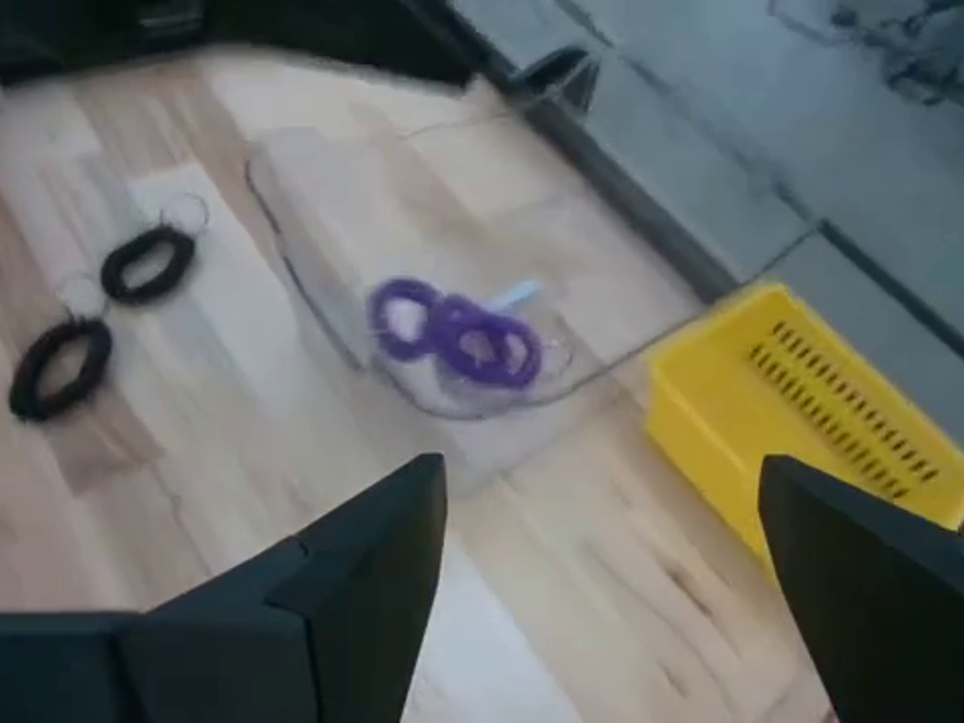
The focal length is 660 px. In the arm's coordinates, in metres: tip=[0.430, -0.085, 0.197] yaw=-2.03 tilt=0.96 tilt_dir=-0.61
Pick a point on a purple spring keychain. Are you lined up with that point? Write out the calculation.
Purple spring keychain: at (489, 348)
Where the gripper would land, going straight down: (462, 673)
Offset right in the image: about 0.002 m
Offset up in the image: about 0.161 m
Image right, in the arm's axes = (cos(yaw), sin(yaw)) = (cos(-2.03), sin(-2.03)) = (-0.443, -0.896)
Image up, in the arm's axes = (-sin(yaw), cos(yaw)) = (0.896, -0.443)
Move = offset right * image right + offset up * image up = 0.002 * (-0.443, -0.896) + 0.161 * (0.896, -0.443) = (0.143, -0.073) m
Goal = tip + move = (0.430, -0.085) + (0.143, -0.073) = (0.573, -0.158) m
Distance to move = sqrt(0.143^2 + (-0.073)^2) = 0.161 m
Lined up (within 0.02 m)? 0.161 >= 0.02, so no
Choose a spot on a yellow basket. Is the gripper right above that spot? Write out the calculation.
Yellow basket: at (766, 388)
Where the gripper would land, going straight down: (462, 673)
Offset right in the image: about 0.173 m
Offset up in the image: about 0.164 m
Image right, in the arm's axes = (cos(yaw), sin(yaw)) = (cos(-2.03), sin(-2.03)) = (-0.443, -0.896)
Image up, in the arm's axes = (-sin(yaw), cos(yaw)) = (0.896, -0.443)
Move = offset right * image right + offset up * image up = 0.173 * (-0.443, -0.896) + 0.164 * (0.896, -0.443) = (0.070, -0.228) m
Goal = tip + move = (0.430, -0.085) + (0.070, -0.228) = (0.500, -0.313) m
Distance to move = sqrt(0.070^2 + (-0.228)^2) = 0.239 m
Lined up (within 0.02 m)? 0.239 >= 0.02, so no
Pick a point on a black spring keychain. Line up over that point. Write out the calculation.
Black spring keychain: at (33, 404)
Where the gripper would land, going straight down: (462, 673)
Offset right in the image: about -0.207 m
Offset up in the image: about 0.105 m
Image right, in the arm's axes = (cos(yaw), sin(yaw)) = (cos(-2.03), sin(-2.03)) = (-0.443, -0.896)
Image up, in the arm's axes = (-sin(yaw), cos(yaw)) = (0.896, -0.443)
Move = offset right * image right + offset up * image up = -0.207 * (-0.443, -0.896) + 0.105 * (0.896, -0.443) = (0.186, 0.139) m
Goal = tip + move = (0.430, -0.085) + (0.186, 0.139) = (0.616, 0.054) m
Distance to move = sqrt(0.186^2 + 0.139^2) = 0.232 m
Lined up before moving (within 0.02 m)? 0.232 >= 0.02, so no
